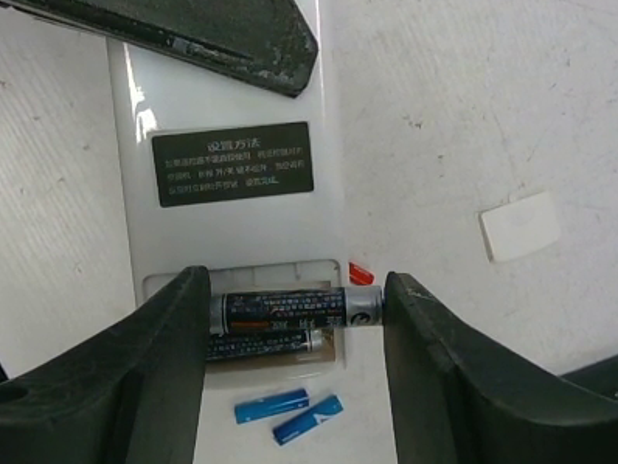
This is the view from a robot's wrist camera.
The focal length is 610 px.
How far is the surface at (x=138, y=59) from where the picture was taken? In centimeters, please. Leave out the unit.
13.6
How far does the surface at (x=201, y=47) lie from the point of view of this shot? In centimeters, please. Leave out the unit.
12.9
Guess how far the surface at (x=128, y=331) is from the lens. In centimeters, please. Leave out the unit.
10.2
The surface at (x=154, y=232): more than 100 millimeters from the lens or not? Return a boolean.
true
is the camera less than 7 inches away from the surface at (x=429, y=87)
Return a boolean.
false
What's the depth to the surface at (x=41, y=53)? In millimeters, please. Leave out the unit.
311
